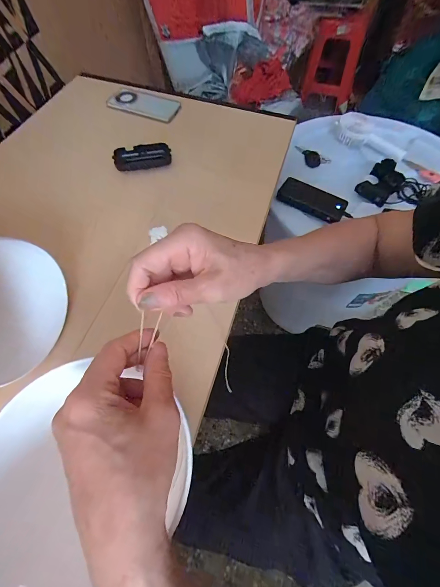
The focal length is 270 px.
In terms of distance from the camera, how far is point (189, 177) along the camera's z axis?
2.486 ft

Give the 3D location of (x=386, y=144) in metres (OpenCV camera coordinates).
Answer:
(0.474, -0.424, 0.753)

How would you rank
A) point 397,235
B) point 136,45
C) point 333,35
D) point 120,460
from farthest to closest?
1. point 333,35
2. point 136,45
3. point 397,235
4. point 120,460

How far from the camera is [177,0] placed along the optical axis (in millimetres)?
876

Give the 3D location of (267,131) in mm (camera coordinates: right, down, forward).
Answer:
(118, -400, 655)

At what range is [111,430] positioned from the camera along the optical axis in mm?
158

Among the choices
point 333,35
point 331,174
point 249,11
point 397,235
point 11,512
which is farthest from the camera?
point 333,35

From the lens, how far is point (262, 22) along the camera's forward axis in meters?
1.230

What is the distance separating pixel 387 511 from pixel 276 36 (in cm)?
176.6

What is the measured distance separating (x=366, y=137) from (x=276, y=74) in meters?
0.581

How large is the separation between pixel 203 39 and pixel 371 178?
830 millimetres

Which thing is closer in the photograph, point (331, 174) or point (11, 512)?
point (11, 512)

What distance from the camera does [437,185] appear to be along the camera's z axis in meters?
0.278

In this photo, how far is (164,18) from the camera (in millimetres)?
951

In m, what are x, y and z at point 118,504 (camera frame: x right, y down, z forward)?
(-0.054, 0.111, 0.140)

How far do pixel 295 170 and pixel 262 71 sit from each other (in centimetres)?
63.6

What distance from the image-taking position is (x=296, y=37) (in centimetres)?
123.7

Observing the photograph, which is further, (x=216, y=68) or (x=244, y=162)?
(x=216, y=68)

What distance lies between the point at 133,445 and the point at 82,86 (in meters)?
0.750

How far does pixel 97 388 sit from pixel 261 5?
5.584ft

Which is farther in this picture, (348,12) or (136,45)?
(348,12)

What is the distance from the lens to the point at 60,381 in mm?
232

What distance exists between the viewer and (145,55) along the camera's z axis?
108.8 centimetres
